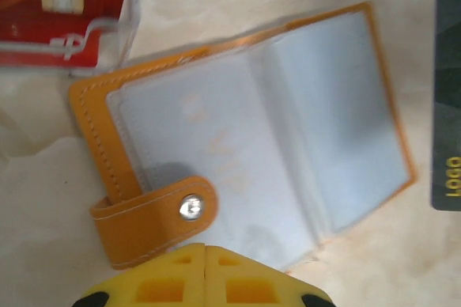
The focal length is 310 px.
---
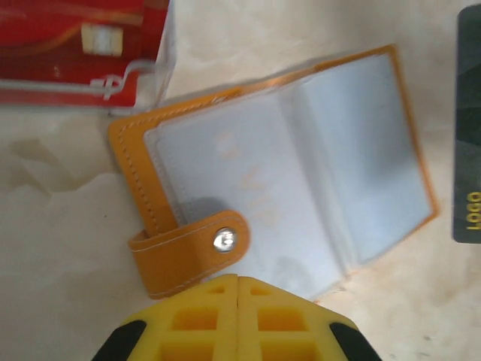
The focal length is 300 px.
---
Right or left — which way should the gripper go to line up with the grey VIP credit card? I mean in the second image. right
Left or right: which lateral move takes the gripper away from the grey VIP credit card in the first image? left
